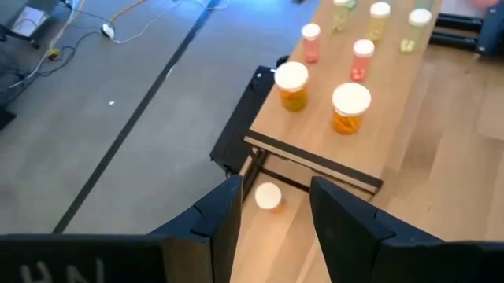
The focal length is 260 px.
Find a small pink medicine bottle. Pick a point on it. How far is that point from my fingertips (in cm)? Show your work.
Where the fingertips would meet: pixel (277, 188), depth ≈ 11.0 cm
Small pink medicine bottle: pixel (310, 31), depth ≈ 39.3 cm
Ahead = object depth - fingertip depth = 39.3 - 11.0 = 28.3 cm
Right of the fingertips ≈ 7.8 cm
Down from the fingertips ≈ -19.5 cm
Distance = √(ahead² + right² + down²) = √(28.3² + 7.8² + (-19.5)²) = 35.2 cm
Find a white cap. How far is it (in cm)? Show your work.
Pixel: (350, 94)
Edge pixels: (332, 99), (370, 99)
Size in the image = 370 - 332 = 38 px
Real size ≈ 4.6 cm
Distance from the camera = focal length × real size / size in the image = 260 × 4.6 / 38 = 31.5 cm
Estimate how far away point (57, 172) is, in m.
1.657
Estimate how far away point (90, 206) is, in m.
1.491
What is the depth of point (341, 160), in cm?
35.3
